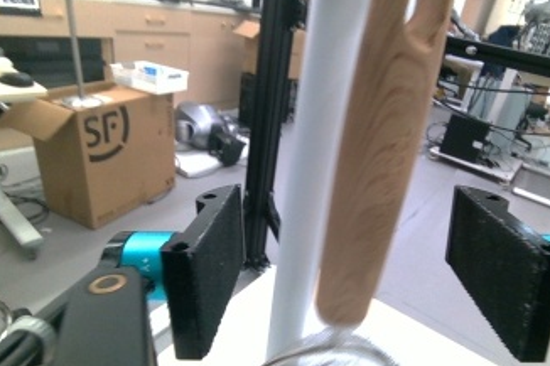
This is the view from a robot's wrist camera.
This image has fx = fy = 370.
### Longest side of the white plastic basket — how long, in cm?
34.5 centimeters

